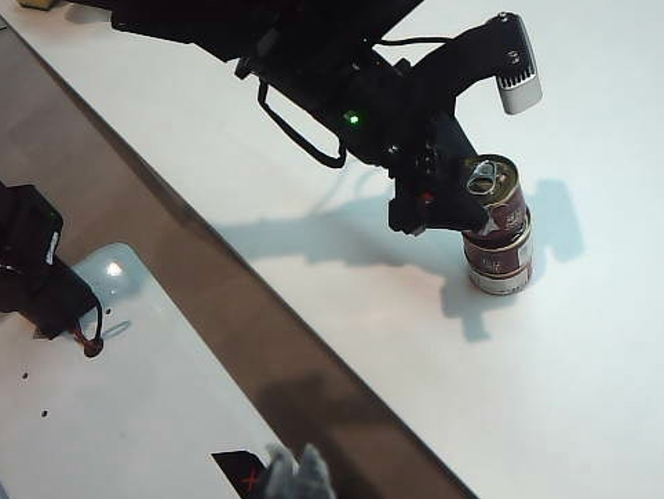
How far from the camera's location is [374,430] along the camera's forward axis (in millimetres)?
1310

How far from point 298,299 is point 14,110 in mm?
2165

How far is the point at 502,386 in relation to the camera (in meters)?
0.48

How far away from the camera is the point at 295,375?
1.43m

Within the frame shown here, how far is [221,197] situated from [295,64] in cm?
33.6

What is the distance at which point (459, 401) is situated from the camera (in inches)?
19.09

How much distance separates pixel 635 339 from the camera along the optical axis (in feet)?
1.54

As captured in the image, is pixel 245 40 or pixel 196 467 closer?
pixel 245 40

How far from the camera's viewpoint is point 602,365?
1.535 ft

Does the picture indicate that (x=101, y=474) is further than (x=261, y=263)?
No

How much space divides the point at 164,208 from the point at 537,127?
1.42 meters

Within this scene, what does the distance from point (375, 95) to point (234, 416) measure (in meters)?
0.30

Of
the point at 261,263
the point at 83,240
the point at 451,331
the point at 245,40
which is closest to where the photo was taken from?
the point at 245,40

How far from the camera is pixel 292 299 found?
22.70 inches

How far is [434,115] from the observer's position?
38.3 cm

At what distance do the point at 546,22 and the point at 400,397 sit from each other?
0.44 meters

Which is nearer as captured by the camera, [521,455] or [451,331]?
[521,455]

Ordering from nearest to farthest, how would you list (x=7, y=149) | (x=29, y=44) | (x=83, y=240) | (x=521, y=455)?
1. (x=521, y=455)
2. (x=29, y=44)
3. (x=83, y=240)
4. (x=7, y=149)

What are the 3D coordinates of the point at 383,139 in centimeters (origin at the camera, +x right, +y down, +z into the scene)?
(3.2, -6.8, 38.5)

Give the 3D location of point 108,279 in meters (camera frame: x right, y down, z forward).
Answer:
(-0.227, 0.030, 0.651)

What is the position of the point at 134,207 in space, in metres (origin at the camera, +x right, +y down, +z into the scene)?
(-0.583, -0.125, 1.875)

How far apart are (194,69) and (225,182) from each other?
207mm

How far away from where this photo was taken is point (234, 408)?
0.54 metres
